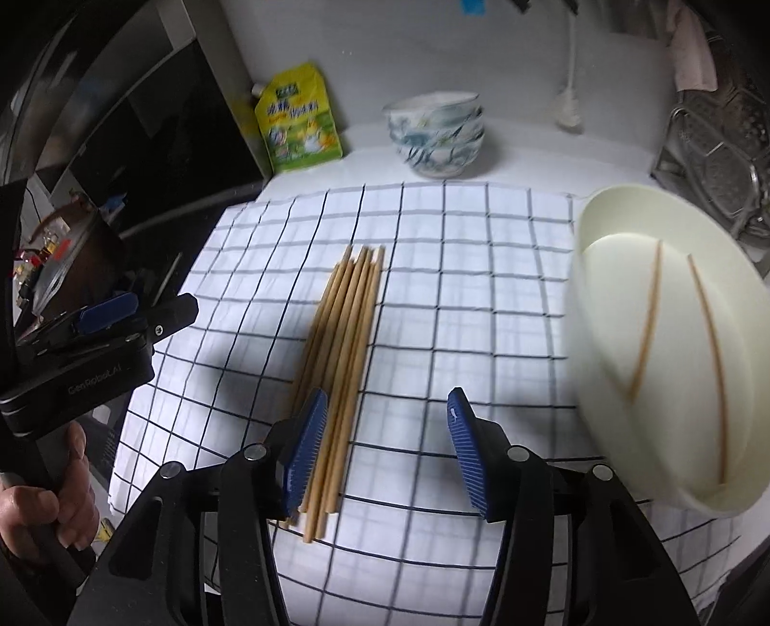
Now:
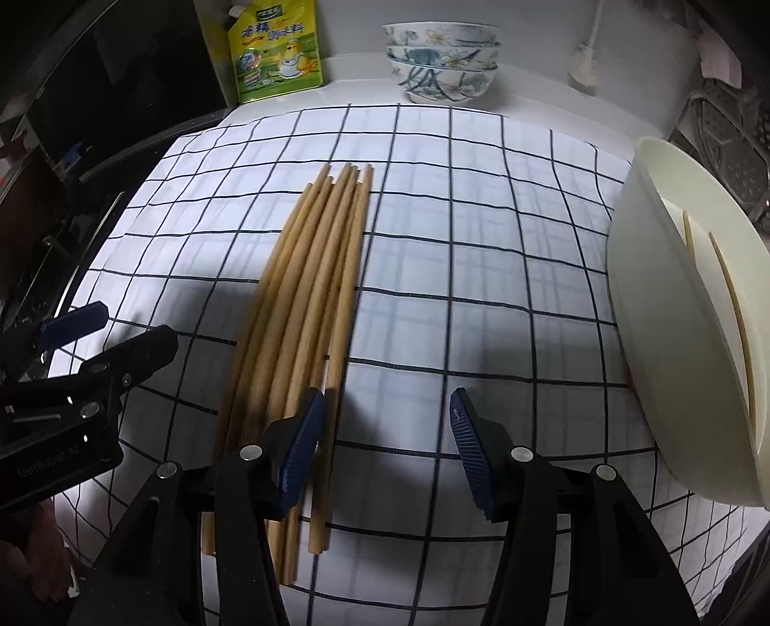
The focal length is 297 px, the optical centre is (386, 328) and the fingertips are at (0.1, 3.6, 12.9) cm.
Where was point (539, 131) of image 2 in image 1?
[519, 194]
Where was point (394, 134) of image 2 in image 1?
[400, 214]
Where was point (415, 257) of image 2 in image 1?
[411, 320]
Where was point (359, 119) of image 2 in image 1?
[372, 200]
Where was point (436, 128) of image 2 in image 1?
[432, 204]
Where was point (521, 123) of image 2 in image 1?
[503, 188]
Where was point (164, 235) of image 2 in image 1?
[228, 300]
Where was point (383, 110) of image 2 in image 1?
[390, 191]
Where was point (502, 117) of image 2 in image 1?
[487, 185]
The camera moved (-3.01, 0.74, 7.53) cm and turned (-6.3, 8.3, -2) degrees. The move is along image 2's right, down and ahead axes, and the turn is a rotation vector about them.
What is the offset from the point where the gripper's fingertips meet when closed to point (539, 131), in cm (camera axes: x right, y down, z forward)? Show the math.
Same point in image 1: (519, 194)
Lens distortion: too large to triangulate
Depth by eye ≈ 19.6 cm
Right of the camera ≈ 13.7 cm
Down from the camera ≈ -17.6 cm
Offset = (right, down, depth) - fingertips = (13.7, -17.6, 19.6) - (0.1, 3.6, 12.9) = (13.6, -21.2, 6.7) cm
Between the fingers? no
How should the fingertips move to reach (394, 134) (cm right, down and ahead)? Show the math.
Same point in image 1: (400, 214)
Lens distortion: too large to triangulate
Depth by eye ≈ 21.0 cm
Right of the camera ≈ 0.7 cm
Down from the camera ≈ -16.3 cm
Offset = (right, down, depth) - fingertips = (0.7, -16.3, 21.0) - (0.1, 3.6, 12.9) = (0.6, -19.9, 8.1) cm
Between the fingers? no
